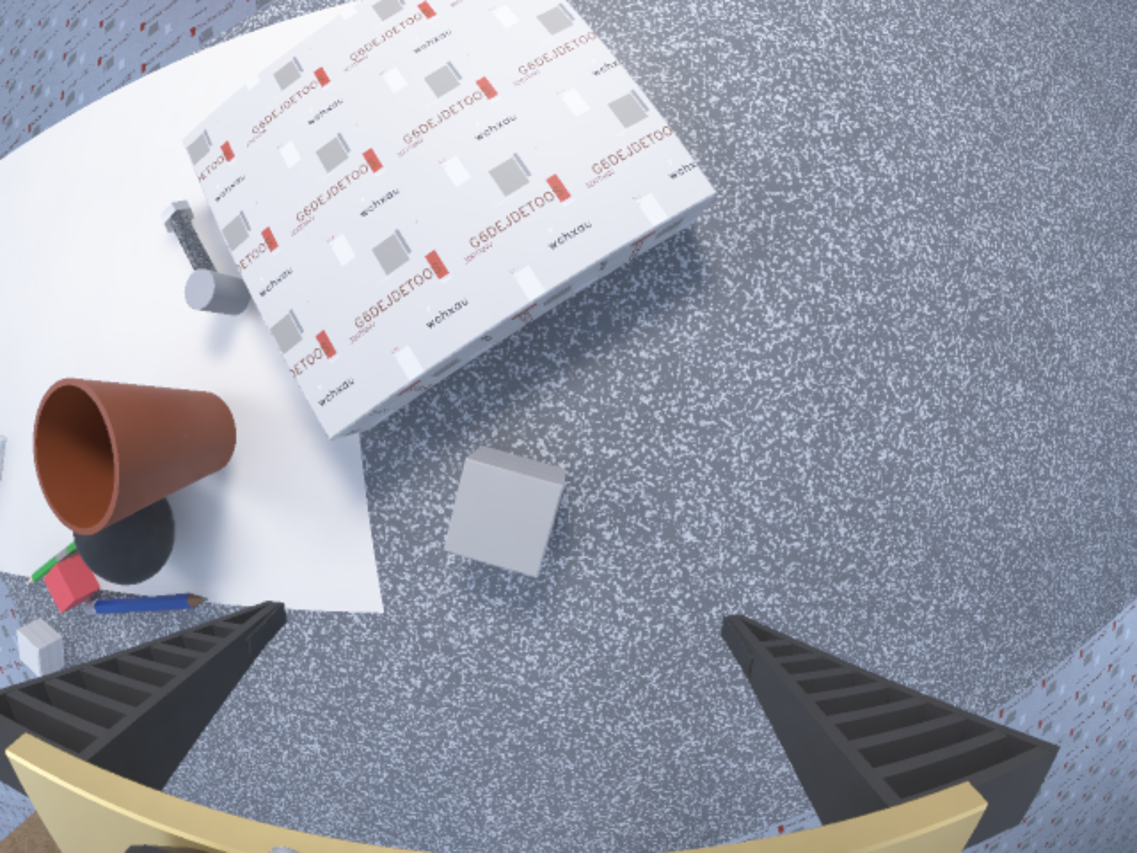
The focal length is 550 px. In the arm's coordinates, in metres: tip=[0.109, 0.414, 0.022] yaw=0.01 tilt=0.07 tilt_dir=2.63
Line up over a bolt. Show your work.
Bolt: at (187, 233)
Spot straight below the gripper: (533, 515)
Gap right in the image: about -0.204 m
Gap up in the image: about 0.138 m
Image right, in the arm's axes = (cos(yaw), sin(yaw)) = (cos(0.01), sin(0.01)) = (1.000, 0.010)
Image up, in the arm's axes = (-sin(yaw), cos(yaw)) = (-0.010, 1.000)
Move = gap right * image right + gap up * image up = -0.204 * (1.000, 0.010) + 0.138 * (-0.010, 1.000) = (-0.205, 0.136) m
Target = tip + move = (0.109, 0.414) + (-0.205, 0.136) = (-0.096, 0.550) m
Distance to move = sqrt((-0.205)^2 + 0.136^2) = 0.246 m
Lined up before the move (within 0.02 m)? 0.246 >= 0.02, so no
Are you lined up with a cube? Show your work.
Cube: at (505, 510)
Spot straight below the gripper: (533, 515)
Gap right in the image: about -0.012 m
Gap up in the image: about 0.001 m
Image right, in the arm's axes = (cos(yaw), sin(yaw)) = (cos(0.01), sin(0.01)) = (1.000, 0.010)
Image up, in the arm's axes = (-sin(yaw), cos(yaw)) = (-0.010, 1.000)
Move = gap right * image right + gap up * image up = -0.012 * (1.000, 0.010) + 0.001 * (-0.010, 1.000) = (-0.012, 0.001) m
Target = tip + move = (0.109, 0.414) + (-0.012, 0.001) = (0.097, 0.415) m
Distance to move = sqrt((-0.012)^2 + 0.001^2) = 0.012 m
Lined up (within 0.02 m)? 0.012 < 0.02, so yes
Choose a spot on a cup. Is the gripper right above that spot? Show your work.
Cup: at (144, 446)
Spot straight below the gripper: (533, 515)
Gap right in the image: about -0.165 m
Gap up in the image: about 0.029 m
Image right, in the arm's axes = (cos(yaw), sin(yaw)) = (cos(0.01), sin(0.01)) = (1.000, 0.010)
Image up, in the arm's axes = (-sin(yaw), cos(yaw)) = (-0.010, 1.000)
Move = gap right * image right + gap up * image up = -0.165 * (1.000, 0.010) + 0.029 * (-0.010, 1.000) = (-0.165, 0.027) m
Target = tip + move = (0.109, 0.414) + (-0.165, 0.027) = (-0.056, 0.441) m
Distance to move = sqrt((-0.165)^2 + 0.027^2) = 0.167 m
Lined up (within 0.02 m)? 0.167 >= 0.02, so no
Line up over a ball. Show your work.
Ball: at (130, 546)
Spot straight below the gripper: (533, 515)
Gap right in the image: about -0.216 m
Gap up in the image: about -0.031 m
Image right, in the arm's axes = (cos(yaw), sin(yaw)) = (cos(0.01), sin(0.01)) = (1.000, 0.010)
Image up, in the arm's axes = (-sin(yaw), cos(yaw)) = (-0.010, 1.000)
Move = gap right * image right + gap up * image up = -0.216 * (1.000, 0.010) + (-0.031) * (-0.010, 1.000) = (-0.216, -0.033) m
Target = tip + move = (0.109, 0.414) + (-0.216, -0.033) = (-0.107, 0.381) m
Distance to move = sqrt((-0.216)^2 + (-0.033)^2) = 0.219 m
Lined up before the move (within 0.02 m)? 0.219 >= 0.02, so no
